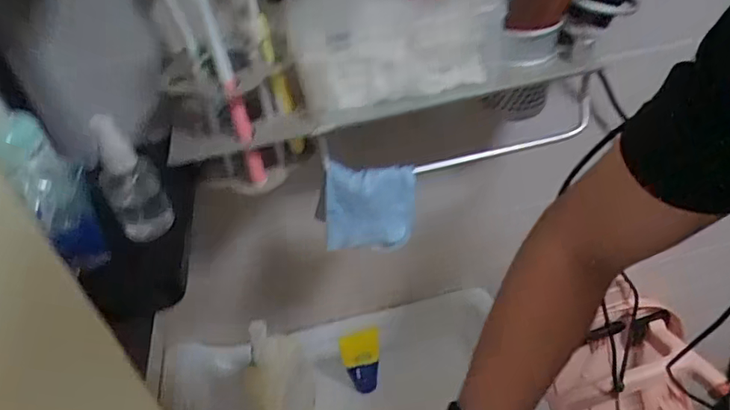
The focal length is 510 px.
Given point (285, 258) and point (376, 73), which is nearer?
point (376, 73)

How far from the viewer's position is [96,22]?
486mm

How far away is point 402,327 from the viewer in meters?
0.752

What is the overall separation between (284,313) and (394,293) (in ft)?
0.525

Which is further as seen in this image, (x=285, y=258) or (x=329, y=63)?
(x=285, y=258)

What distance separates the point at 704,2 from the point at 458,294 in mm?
469

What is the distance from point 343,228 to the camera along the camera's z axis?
0.464 meters

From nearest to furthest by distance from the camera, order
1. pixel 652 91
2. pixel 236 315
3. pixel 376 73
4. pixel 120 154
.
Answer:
pixel 120 154 < pixel 376 73 < pixel 652 91 < pixel 236 315

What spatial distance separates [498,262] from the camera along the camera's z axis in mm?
734

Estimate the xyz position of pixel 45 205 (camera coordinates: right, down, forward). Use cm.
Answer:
(-23.3, 0.1, 37.5)

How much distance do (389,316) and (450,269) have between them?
0.116 meters

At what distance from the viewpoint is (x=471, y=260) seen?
725 millimetres

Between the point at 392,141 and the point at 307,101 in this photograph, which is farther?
the point at 392,141

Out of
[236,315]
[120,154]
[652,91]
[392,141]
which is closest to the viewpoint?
[120,154]

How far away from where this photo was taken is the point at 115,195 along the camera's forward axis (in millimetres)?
388

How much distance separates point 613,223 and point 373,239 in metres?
0.202

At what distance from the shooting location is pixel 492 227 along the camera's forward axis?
691mm

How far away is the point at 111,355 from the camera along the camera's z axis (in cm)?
34.4

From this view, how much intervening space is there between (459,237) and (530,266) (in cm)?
28.5

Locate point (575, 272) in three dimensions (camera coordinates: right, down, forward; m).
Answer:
(0.160, 0.051, 0.383)

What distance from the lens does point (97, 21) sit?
0.485 meters

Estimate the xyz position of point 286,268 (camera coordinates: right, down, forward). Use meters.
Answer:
(-0.103, 0.084, 0.671)

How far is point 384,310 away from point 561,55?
43.9cm
